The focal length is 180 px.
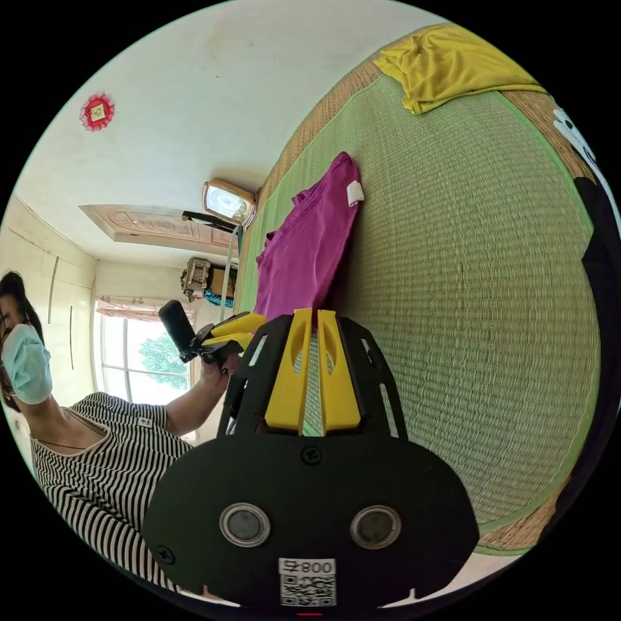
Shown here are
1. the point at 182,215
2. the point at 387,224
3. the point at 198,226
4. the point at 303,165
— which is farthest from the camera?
the point at 198,226

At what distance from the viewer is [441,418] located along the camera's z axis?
0.393 feet

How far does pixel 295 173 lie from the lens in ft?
1.712

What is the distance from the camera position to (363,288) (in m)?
0.229

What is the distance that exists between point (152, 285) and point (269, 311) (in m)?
3.519

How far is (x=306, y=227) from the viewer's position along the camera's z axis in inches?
15.08

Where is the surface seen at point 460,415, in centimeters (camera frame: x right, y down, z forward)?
(12.6, 8.5, 10.6)

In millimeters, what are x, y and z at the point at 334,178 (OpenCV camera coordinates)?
(41, -238, 263)

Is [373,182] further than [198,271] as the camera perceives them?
No

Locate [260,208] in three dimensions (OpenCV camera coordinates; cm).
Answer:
(-30.1, -62.9, 94.0)

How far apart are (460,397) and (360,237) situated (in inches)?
8.94

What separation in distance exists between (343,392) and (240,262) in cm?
143.0

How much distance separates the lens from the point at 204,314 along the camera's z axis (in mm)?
3074

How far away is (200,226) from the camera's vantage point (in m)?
1.614

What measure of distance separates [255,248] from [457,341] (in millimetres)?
967

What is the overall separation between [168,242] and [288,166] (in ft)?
7.376

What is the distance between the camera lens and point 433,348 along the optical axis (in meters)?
0.142

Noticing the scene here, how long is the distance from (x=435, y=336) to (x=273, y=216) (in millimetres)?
728

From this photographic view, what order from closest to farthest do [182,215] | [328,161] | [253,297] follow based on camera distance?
1. [328,161]
2. [253,297]
3. [182,215]

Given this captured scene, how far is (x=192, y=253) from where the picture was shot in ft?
7.090

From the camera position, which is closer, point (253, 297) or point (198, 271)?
point (253, 297)

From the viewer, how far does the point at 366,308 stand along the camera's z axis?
22.1 centimetres

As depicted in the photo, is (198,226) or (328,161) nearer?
(328,161)
